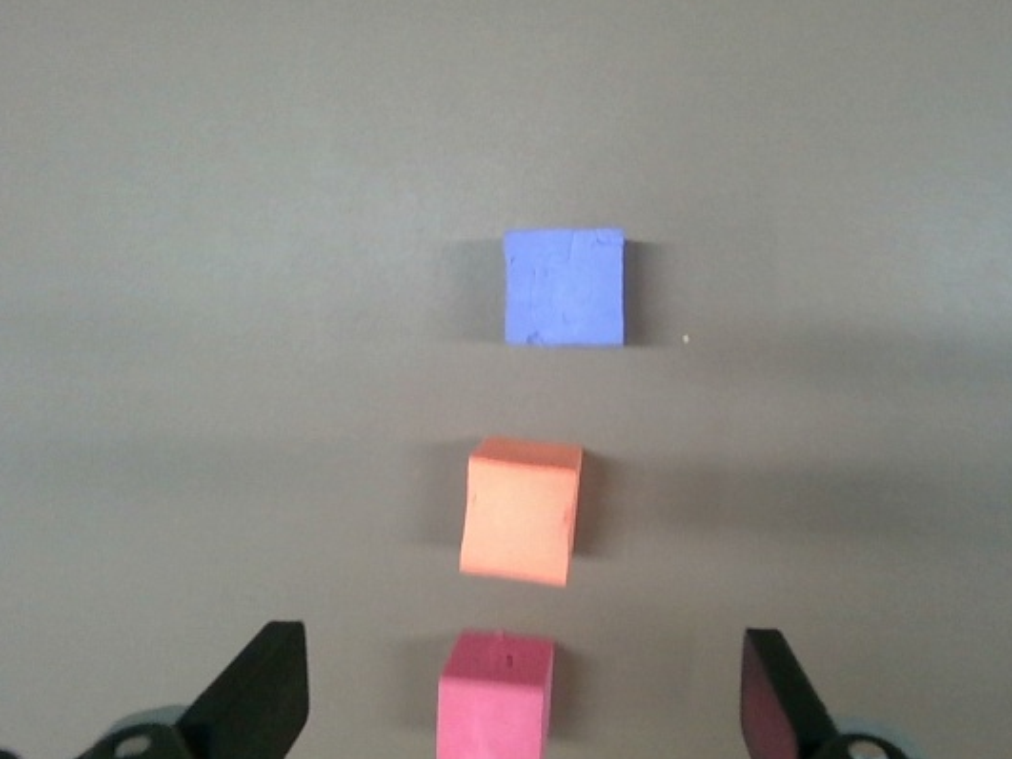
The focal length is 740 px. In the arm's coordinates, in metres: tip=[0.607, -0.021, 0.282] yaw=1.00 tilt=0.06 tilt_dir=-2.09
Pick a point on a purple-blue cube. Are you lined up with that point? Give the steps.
Purple-blue cube: pixel (563, 271)
Where the gripper would land: (584, 455)
Offset right in the picture ≈ -0.007 m
Offset up in the picture ≈ 0.102 m
Picture right, in the arm's axes = (cos(yaw), sin(yaw)) = (cos(1.00), sin(1.00)) = (0.540, 0.841)
Picture up, in the arm's axes = (-sin(yaw), cos(yaw)) = (-0.841, 0.540)
Move = offset right × picture right + offset up × picture up = -0.007 × (0.540, 0.841) + 0.102 × (-0.841, 0.540) = (-0.090, 0.049) m
Goal = tip + move = (0.607, -0.021) + (-0.090, 0.049) = (0.517, 0.028) m
Distance to move = √((-0.090)² + 0.049²) = 0.102 m
Lined up (within 0.02 m)? 0.102 ≥ 0.02, so no
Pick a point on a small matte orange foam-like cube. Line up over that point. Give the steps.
Small matte orange foam-like cube: pixel (521, 506)
Where the gripper would land: (584, 455)
Offset right in the picture ≈ -0.032 m
Offset up in the picture ≈ -0.021 m
Picture right, in the arm's axes = (cos(yaw), sin(yaw)) = (cos(1.00), sin(1.00)) = (0.540, 0.841)
Picture up, in the arm's axes = (-sin(yaw), cos(yaw)) = (-0.841, 0.540)
Move = offset right × picture right + offset up × picture up = -0.032 × (0.540, 0.841) + (-0.021) × (-0.841, 0.540) = (0.000, -0.038) m
Goal = tip + move = (0.607, -0.021) + (0.000, -0.038) = (0.607, -0.059) m
Distance to move = √(0.000² + (-0.038)²) = 0.038 m
Already lined up (within 0.02 m)? 0.038 ≥ 0.02, so no
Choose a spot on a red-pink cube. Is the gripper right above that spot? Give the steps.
Red-pink cube: pixel (496, 681)
Where the gripper would land: (584, 455)
Offset right in the picture ≈ -0.050 m
Offset up in the picture ≈ -0.125 m
Picture right, in the arm's axes = (cos(yaw), sin(yaw)) = (cos(1.00), sin(1.00)) = (0.540, 0.841)
Picture up, in the arm's axes = (-sin(yaw), cos(yaw)) = (-0.841, 0.540)
Move = offset right × picture right + offset up × picture up = -0.050 × (0.540, 0.841) + (-0.125) × (-0.841, 0.540) = (0.078, -0.110) m
Goal = tip + move = (0.607, -0.021) + (0.078, -0.110) = (0.685, -0.131) m
Distance to move = √(0.078² + (-0.110)²) = 0.135 m
Lined up (within 0.02 m)? 0.135 ≥ 0.02, so no
